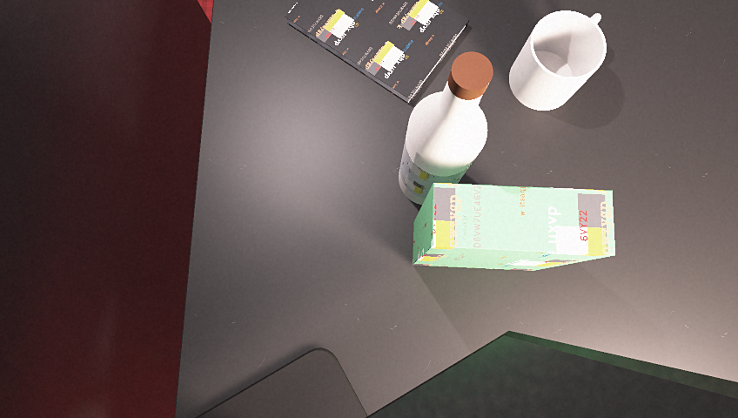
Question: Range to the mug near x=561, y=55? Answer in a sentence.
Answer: From where the picture was taken, the mug near x=561, y=55 is about 0.655 meters away.

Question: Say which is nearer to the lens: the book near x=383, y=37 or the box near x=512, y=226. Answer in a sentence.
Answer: Of the book near x=383, y=37 and the box near x=512, y=226, the camera is closer to the box.

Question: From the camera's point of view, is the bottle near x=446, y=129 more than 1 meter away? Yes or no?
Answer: no

